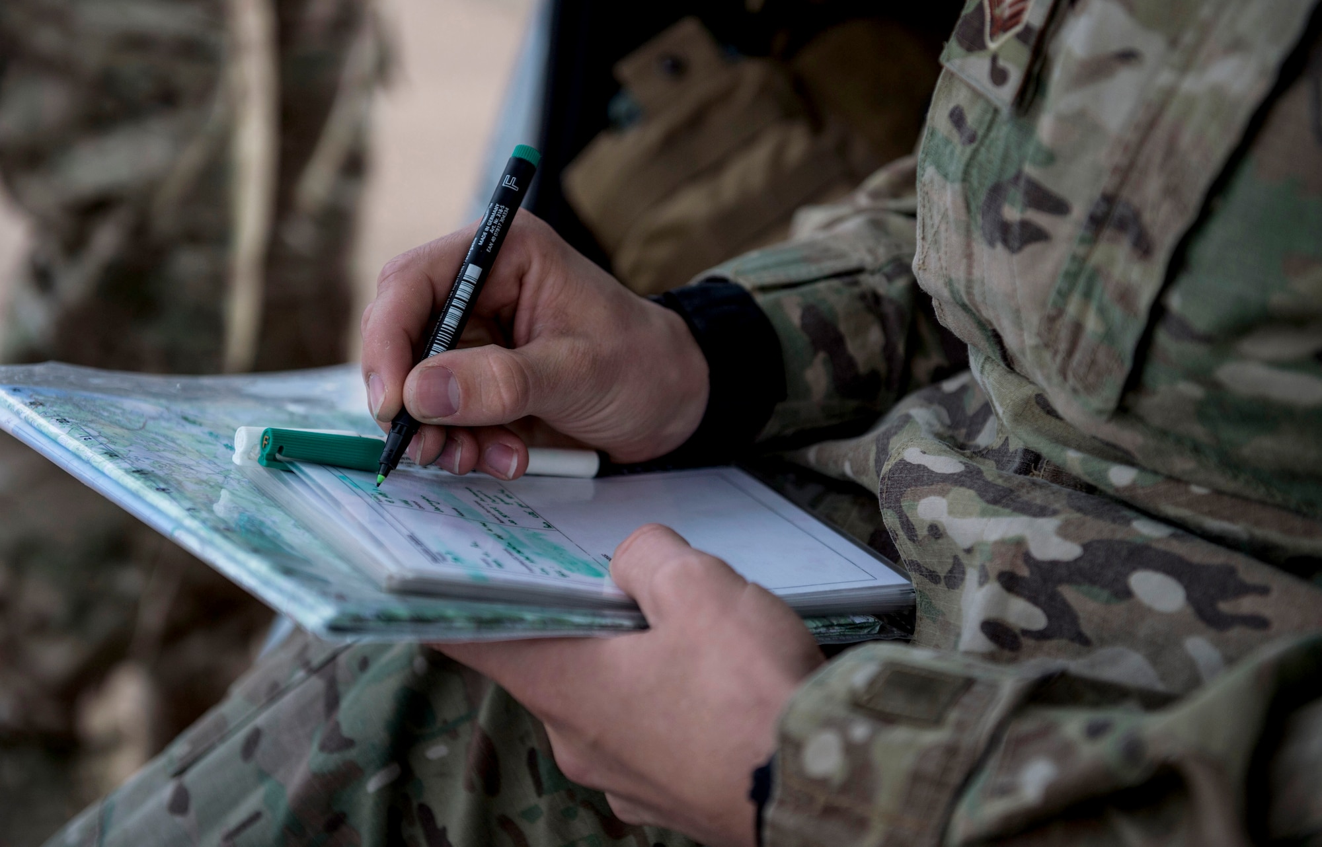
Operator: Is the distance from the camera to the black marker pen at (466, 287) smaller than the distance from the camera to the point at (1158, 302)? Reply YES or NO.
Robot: NO.
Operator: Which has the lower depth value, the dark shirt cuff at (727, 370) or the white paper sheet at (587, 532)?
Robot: white paper sheet
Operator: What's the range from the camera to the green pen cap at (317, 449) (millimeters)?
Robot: 375
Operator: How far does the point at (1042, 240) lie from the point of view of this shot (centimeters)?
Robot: 32.4
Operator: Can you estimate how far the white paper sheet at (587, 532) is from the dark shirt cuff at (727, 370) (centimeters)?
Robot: 9.8
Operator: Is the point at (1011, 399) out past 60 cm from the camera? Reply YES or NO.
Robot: NO.
